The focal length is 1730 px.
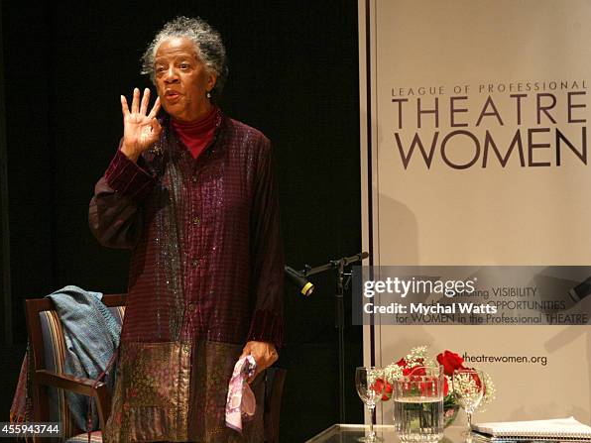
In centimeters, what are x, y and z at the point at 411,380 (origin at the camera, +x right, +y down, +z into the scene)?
(30, 41, 452)

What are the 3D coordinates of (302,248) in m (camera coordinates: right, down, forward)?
(0.04, 0.13, 8.45)

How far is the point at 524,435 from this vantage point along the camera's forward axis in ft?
15.9

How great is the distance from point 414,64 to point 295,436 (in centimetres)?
184

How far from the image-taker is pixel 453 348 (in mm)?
8007

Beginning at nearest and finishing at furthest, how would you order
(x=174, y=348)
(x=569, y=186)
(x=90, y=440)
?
(x=174, y=348) < (x=90, y=440) < (x=569, y=186)

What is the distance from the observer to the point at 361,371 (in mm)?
5324

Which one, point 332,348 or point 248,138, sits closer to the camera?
point 248,138

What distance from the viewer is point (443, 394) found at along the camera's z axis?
4839 millimetres

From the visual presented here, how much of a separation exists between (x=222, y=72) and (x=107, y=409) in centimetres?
145

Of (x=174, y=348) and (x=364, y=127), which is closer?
(x=174, y=348)

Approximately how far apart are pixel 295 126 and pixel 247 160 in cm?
403

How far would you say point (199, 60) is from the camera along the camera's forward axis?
4.53 metres

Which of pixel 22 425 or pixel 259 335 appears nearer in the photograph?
pixel 259 335

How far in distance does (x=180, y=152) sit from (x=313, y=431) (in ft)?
12.7

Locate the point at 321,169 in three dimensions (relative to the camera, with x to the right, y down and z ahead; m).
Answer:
(0.13, -0.25, 8.48)

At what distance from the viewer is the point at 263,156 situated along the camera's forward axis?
4.56 meters

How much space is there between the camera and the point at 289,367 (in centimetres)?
813

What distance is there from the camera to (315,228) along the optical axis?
8.45 metres

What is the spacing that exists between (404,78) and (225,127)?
3.66 m

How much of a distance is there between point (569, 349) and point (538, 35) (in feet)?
4.71

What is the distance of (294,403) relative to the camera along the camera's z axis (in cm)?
819

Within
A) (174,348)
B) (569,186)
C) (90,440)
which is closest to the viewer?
(174,348)
